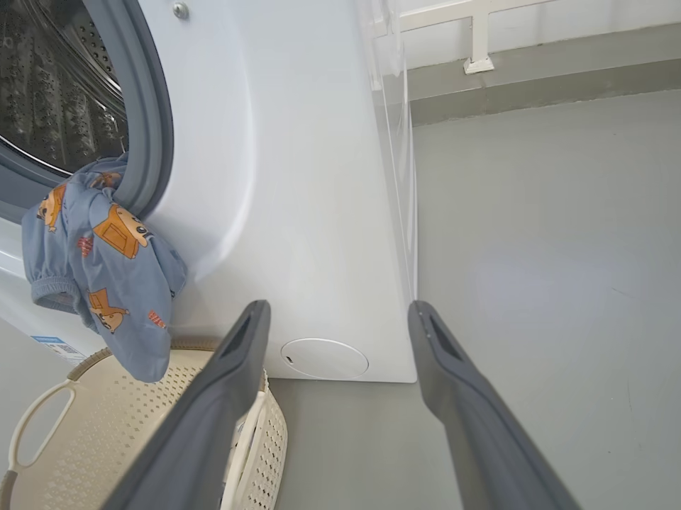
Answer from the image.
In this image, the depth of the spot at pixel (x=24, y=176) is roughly 0.370 m.
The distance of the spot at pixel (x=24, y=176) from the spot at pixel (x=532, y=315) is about 0.661 m.
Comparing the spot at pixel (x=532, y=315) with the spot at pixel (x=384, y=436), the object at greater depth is the spot at pixel (x=532, y=315).
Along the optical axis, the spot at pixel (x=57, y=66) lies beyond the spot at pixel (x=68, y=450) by 0.124 m.
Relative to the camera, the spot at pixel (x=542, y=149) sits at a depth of 0.739 m.
